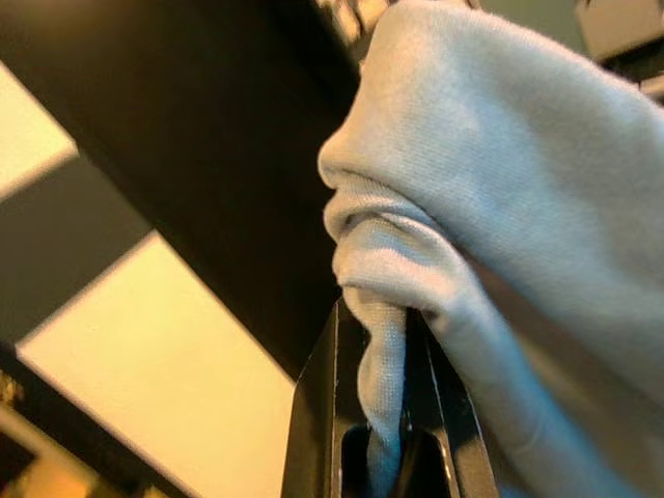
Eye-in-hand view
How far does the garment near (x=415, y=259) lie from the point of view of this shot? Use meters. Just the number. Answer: 0.071
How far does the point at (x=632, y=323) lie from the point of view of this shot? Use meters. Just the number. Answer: 0.078
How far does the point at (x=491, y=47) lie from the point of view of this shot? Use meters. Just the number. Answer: 0.074
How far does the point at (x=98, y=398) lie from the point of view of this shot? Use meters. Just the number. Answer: 0.831
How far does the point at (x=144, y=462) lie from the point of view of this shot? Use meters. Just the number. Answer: 0.856
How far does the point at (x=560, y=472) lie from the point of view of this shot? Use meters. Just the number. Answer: 0.087
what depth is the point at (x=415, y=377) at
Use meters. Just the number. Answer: 0.071
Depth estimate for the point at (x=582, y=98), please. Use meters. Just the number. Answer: 0.074
